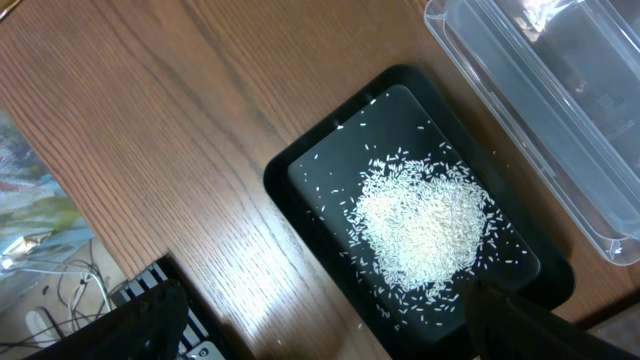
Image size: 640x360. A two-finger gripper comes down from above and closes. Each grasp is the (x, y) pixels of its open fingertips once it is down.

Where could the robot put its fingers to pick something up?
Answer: [[545, 264], [577, 267]]

